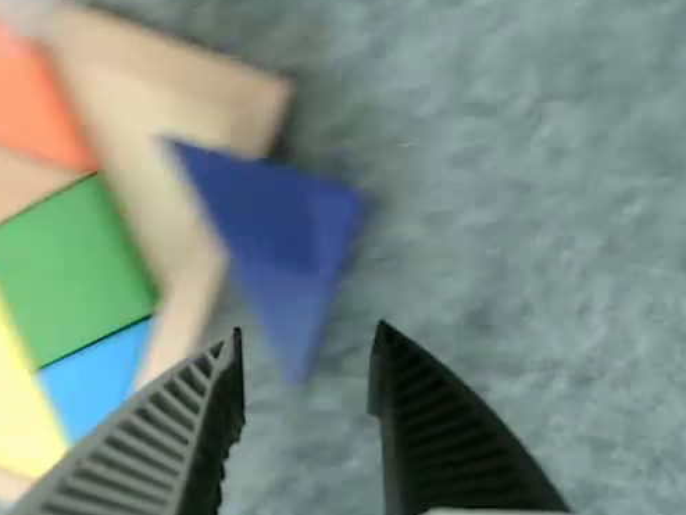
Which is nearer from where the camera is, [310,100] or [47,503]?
[47,503]

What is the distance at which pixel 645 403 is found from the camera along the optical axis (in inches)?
6.29

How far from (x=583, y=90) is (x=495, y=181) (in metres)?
0.028

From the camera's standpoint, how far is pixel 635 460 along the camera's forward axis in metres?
0.162

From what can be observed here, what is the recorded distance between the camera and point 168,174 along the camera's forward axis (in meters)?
0.157

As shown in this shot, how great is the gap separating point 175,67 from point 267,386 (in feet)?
0.277

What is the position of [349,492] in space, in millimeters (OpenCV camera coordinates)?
(2, 63, 169)

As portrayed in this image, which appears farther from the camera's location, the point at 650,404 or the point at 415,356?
the point at 650,404

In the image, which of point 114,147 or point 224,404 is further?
point 114,147

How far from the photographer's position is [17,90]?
15.3 centimetres

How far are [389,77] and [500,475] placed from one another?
98 mm

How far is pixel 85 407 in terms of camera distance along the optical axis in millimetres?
165

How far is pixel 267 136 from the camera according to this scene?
0.153 meters

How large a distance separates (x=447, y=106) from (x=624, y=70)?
0.040 metres

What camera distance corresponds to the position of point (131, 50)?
0.495 ft

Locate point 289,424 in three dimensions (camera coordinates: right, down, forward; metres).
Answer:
(-0.014, 0.045, 0.167)

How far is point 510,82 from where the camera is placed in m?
0.150

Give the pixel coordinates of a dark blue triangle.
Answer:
(279, 238)
